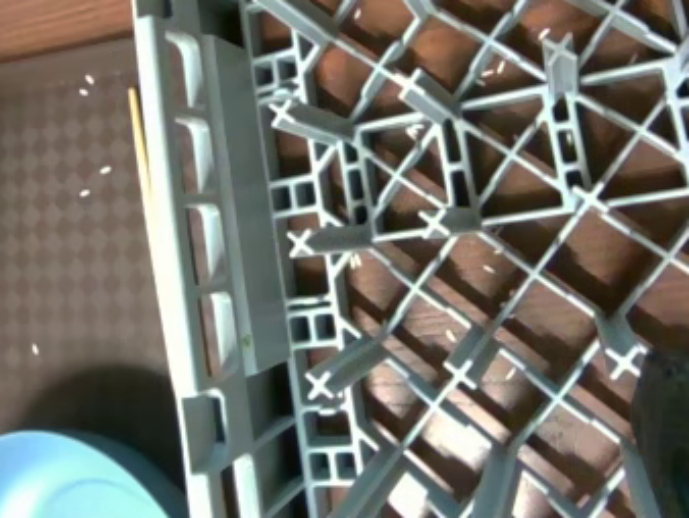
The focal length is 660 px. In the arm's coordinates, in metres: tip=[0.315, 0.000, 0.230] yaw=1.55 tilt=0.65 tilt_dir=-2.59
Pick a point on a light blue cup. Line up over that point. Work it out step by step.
Light blue cup: at (43, 484)
Going straight down, the gripper lands at: (490, 289)
Gap right in the image ≈ -0.258 m
Gap up in the image ≈ -0.122 m
Image right, in the arm's axes = (cos(yaw), sin(yaw)) = (cos(1.55), sin(1.55)) = (0.021, 1.000)
Image up, in the arm's axes = (-sin(yaw), cos(yaw)) = (-1.000, 0.021)
Move = gap right × image right + gap up × image up = -0.258 × (0.021, 1.000) + (-0.122) × (-1.000, 0.021) = (0.117, -0.261) m
Target = tip + move = (0.315, 0.000) + (0.117, -0.261) = (0.432, -0.261) m
Distance to move = √(0.117² + (-0.261)²) = 0.286 m
Already lined up (within 0.02 m)? 0.286 ≥ 0.02, so no
